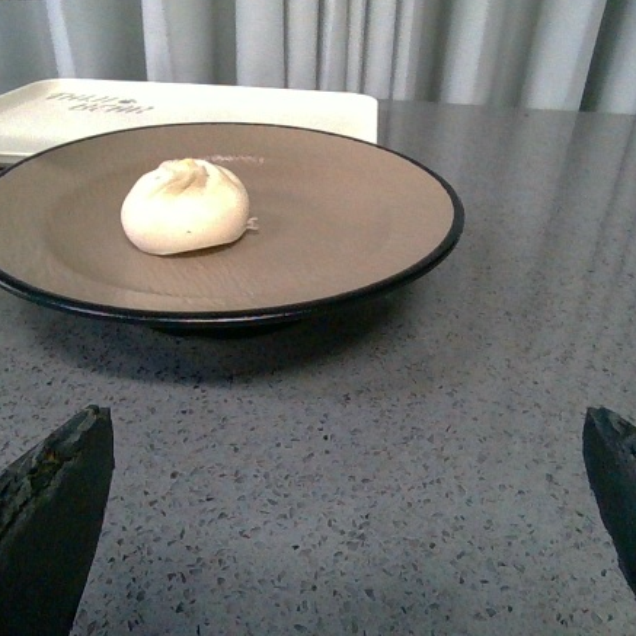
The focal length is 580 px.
Looking down the gripper's axis, how far ahead of the tips is the plate near (x=434, y=229)? [cm] Just the number. Answer: 15.1
What depth does the camera see the bun near (x=184, y=205) at? [cm] Just the number. Answer: 25.1
side-to-side offset of the bun near (x=184, y=205) from fingertips
[cm] Just the number. Use signs: + is left. Answer: 5.4
Is the plate near (x=434, y=229) located on the left relative to the gripper in this image? Reply YES or NO. Answer: NO
